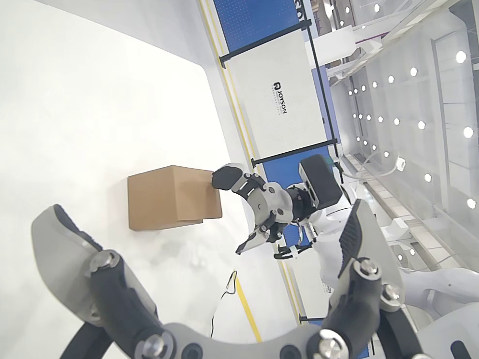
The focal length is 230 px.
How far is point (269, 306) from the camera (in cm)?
266.9
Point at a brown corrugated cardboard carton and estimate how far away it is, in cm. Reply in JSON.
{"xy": [172, 196], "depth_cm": 31.1}
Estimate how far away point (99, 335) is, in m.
0.076
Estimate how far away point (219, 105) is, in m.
2.708
